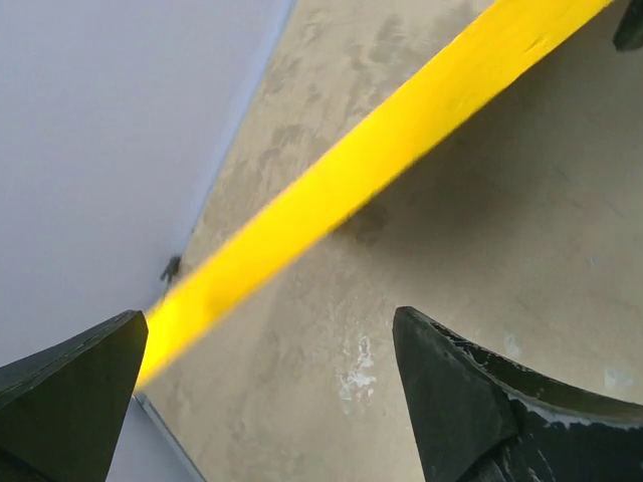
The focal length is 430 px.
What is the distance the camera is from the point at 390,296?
0.430 metres

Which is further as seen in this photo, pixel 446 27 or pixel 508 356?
pixel 446 27

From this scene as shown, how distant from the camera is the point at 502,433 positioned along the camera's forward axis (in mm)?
77

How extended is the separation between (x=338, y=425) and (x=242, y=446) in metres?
0.134

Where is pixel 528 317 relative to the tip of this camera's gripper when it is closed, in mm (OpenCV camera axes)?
(184, 35, 209)

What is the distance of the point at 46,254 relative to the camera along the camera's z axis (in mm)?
526

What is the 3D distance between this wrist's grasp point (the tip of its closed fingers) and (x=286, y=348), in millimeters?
354

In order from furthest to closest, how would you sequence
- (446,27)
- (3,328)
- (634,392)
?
1. (3,328)
2. (446,27)
3. (634,392)

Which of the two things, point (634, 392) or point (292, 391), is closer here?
point (634, 392)

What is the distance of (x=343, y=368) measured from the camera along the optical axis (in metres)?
0.441

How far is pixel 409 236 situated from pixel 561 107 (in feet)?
0.554

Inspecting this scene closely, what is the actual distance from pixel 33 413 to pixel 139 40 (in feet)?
1.774

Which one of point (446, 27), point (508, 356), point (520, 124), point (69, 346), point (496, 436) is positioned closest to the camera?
point (496, 436)

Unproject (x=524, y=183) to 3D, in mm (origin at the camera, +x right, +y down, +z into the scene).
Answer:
(174, -50, 383)

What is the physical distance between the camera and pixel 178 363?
58.7cm

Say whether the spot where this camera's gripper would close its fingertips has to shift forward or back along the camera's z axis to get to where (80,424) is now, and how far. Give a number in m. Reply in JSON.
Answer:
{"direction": "back", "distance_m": 0.051}

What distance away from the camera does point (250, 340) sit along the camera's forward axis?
0.520m

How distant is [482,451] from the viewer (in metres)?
0.084

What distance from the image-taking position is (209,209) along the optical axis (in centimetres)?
62.5

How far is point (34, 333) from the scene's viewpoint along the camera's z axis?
0.553m

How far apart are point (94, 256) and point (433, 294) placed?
45.0 cm

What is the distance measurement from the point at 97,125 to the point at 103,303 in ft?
0.845

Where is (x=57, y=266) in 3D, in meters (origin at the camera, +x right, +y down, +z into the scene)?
(-0.347, 0.034, 0.542)

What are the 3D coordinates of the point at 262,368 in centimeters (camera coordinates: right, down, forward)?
(-6.9, 14.9, 49.9)

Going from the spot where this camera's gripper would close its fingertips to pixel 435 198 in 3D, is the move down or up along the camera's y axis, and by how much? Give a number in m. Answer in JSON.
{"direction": "up", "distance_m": 0.068}

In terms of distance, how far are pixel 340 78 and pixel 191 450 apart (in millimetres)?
502
